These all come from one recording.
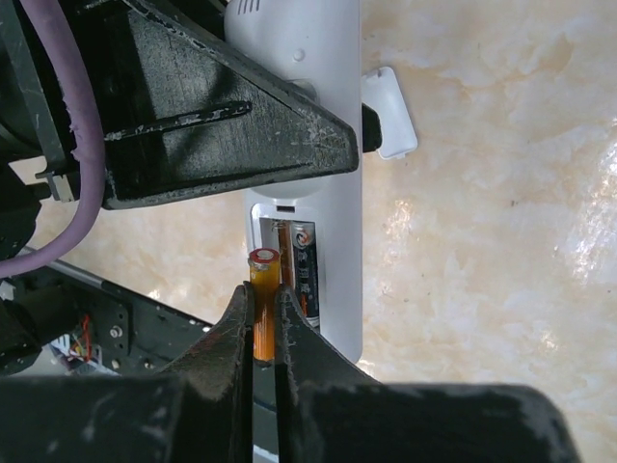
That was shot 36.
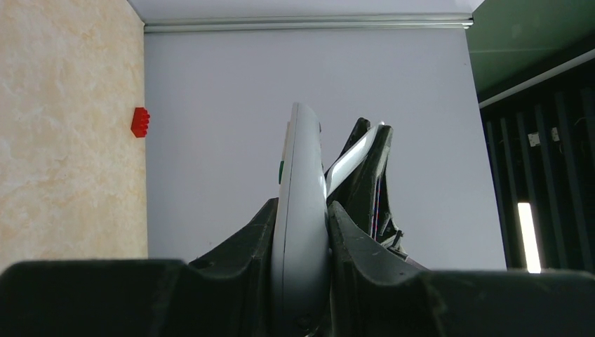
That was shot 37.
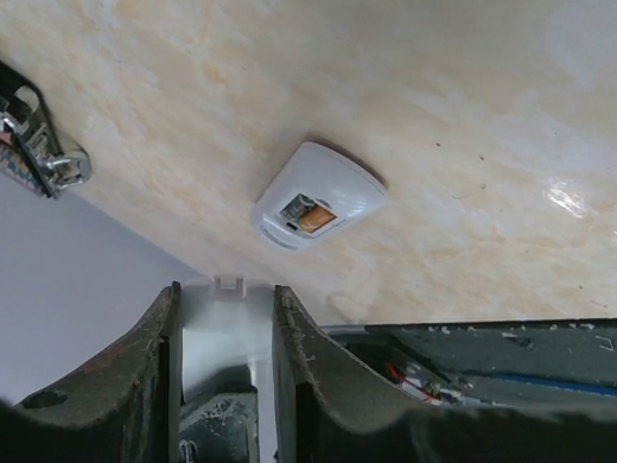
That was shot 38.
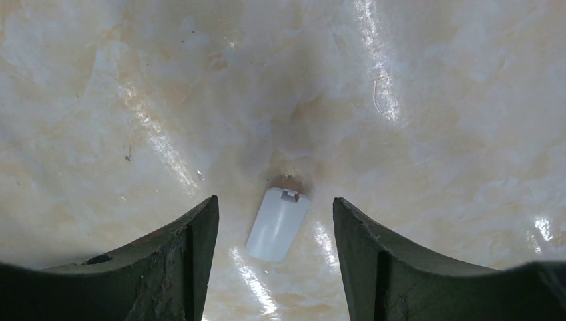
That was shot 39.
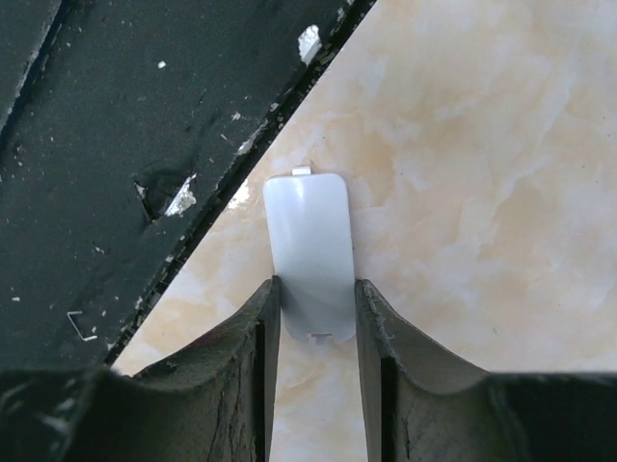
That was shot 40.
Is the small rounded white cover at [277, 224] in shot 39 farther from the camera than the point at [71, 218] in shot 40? Yep
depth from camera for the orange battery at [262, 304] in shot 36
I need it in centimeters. 11.8 cm
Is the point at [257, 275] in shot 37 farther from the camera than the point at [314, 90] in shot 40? Nope
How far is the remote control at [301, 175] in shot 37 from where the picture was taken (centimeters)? 12.7 cm
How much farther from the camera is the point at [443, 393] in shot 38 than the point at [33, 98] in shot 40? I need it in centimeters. 39.0 cm
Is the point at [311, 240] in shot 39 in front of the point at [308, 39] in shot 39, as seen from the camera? Nope
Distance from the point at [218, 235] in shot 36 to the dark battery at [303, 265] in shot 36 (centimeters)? 24.7 cm
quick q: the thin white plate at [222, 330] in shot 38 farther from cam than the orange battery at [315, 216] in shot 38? Nope
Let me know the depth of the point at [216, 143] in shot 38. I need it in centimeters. 29.7 cm
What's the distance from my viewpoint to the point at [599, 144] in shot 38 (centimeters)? 15.5 cm
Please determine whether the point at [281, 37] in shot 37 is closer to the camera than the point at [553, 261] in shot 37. Yep
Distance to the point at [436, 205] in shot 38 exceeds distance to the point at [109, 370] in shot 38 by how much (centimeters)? 15.3 cm
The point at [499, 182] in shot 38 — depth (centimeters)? 19.5 cm
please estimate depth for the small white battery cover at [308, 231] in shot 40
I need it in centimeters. 13.9 cm
